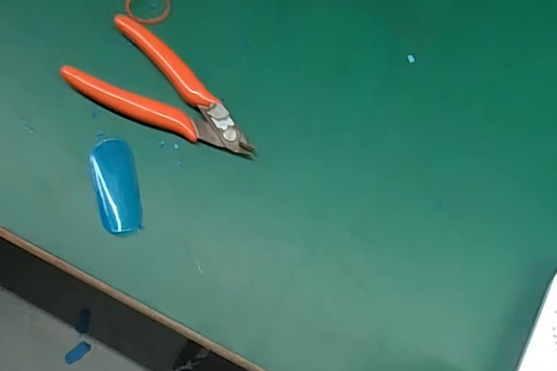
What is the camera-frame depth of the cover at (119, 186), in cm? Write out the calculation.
Opposite edges: (108, 138), (124, 234)
Real size parallel to the image plane ≈ 5.6 cm
Apparent size = √((124 - 108)² + (234 - 138)²) = 97 px
Focal length ≈ 460 px
Depth = focal length × real size / apparent size = 460 × 5.6 / 97 = 26.6 cm
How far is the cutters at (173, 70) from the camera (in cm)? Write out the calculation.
Opposite edges: (60, 68), (254, 155)
Real size parallel to the image plane ≈ 12.9 cm
Apparent size = √((254 - 60)² + (155 - 68)²) = 213 px
Depth = focal length × real size / apparent size = 460 × 12.9 / 213 = 27.9 cm
